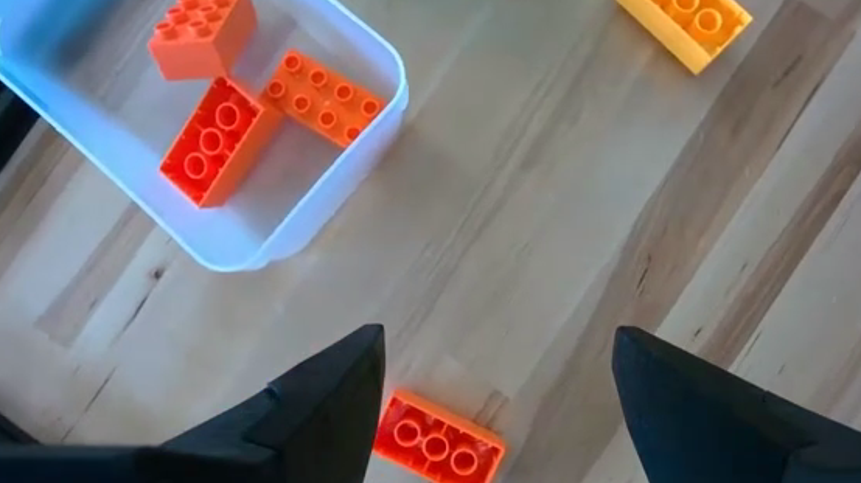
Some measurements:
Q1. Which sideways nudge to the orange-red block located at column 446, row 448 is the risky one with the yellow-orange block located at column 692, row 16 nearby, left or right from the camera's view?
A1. right

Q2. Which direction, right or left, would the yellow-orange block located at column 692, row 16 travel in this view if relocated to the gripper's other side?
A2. left

